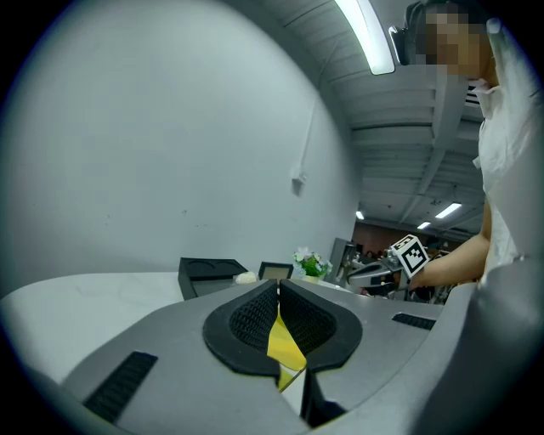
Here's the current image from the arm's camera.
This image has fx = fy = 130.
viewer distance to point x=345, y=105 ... 119.1 centimeters
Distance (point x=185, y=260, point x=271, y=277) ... 31.6 centimeters
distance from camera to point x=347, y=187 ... 153.9 centimeters
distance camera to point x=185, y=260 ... 33.3 centimeters
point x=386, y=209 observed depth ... 375.5 centimeters
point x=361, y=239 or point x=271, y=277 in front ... point x=271, y=277
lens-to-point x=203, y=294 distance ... 24.4 centimeters
